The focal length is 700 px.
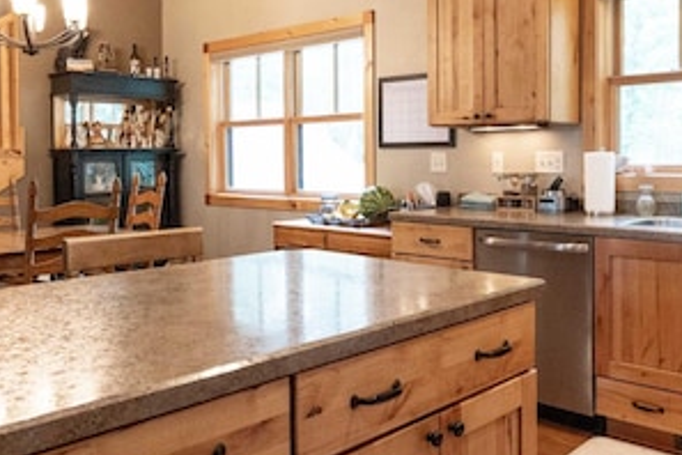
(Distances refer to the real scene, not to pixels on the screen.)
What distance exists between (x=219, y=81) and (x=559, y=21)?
3.37 meters

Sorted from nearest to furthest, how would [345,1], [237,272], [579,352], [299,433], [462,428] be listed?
[299,433]
[462,428]
[237,272]
[579,352]
[345,1]

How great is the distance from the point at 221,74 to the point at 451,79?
9.11 feet

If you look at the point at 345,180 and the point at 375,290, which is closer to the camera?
the point at 375,290

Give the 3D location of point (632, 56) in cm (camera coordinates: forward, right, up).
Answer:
(362, 159, 93)

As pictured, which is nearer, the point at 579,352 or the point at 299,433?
the point at 299,433

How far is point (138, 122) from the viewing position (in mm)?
6123

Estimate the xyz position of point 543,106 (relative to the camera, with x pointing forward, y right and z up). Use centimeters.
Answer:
(345, 104, 62)

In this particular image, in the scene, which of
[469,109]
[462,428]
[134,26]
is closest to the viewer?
[462,428]

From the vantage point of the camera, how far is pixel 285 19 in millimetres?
5281

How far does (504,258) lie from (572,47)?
1216mm

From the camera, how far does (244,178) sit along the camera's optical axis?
19.8 ft

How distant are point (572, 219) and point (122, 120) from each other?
4.11 meters

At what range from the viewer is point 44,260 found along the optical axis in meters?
3.53

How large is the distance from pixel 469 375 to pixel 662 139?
101 inches

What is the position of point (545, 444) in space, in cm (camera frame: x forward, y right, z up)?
(311, 91, -95)

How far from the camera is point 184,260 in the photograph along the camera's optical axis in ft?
8.20

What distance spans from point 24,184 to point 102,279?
461cm

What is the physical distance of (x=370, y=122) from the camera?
469cm

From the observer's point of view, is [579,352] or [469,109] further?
[469,109]

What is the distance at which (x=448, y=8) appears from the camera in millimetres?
3810

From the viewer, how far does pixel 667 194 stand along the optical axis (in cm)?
346

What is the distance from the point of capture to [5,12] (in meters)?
5.83
